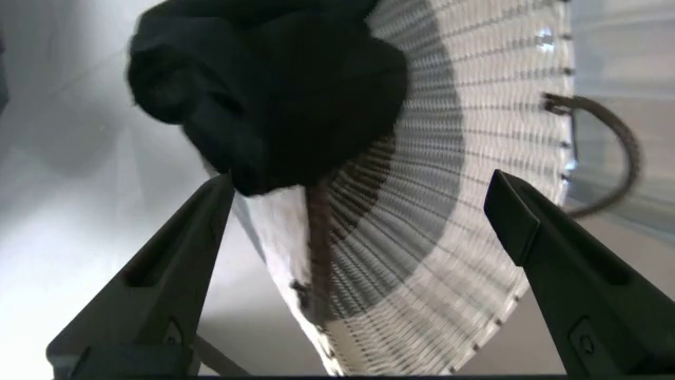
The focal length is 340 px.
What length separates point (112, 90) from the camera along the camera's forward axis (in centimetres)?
51.1

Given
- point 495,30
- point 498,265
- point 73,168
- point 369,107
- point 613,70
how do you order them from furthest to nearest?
point 613,70 > point 73,168 > point 498,265 > point 495,30 > point 369,107

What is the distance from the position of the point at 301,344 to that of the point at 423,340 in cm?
50.7

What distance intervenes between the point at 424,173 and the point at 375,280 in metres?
0.188

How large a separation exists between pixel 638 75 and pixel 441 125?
2.802 feet

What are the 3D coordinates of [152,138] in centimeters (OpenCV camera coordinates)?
(-29.9, -8.2, 55.9)

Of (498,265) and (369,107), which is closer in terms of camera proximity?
(369,107)

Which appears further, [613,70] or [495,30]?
[613,70]

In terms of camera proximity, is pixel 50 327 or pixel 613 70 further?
pixel 613 70

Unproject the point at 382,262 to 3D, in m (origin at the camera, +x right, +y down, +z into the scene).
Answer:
(0.080, 0.120, 0.559)

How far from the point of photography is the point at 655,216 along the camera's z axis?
111.5 centimetres

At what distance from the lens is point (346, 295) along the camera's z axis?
0.539 metres

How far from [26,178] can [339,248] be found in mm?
493

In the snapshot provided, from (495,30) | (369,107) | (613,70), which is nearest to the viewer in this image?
(369,107)

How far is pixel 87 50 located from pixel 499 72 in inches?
21.89

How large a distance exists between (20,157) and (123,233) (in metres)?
0.179

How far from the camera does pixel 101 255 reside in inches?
22.48

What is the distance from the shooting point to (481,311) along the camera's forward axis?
1.401 ft

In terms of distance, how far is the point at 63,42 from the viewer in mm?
466

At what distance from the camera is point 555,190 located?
38.1cm

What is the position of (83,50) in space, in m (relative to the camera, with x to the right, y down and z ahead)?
(-0.356, -0.197, 0.480)

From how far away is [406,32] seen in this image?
0.460 meters

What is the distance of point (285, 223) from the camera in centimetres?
24.0
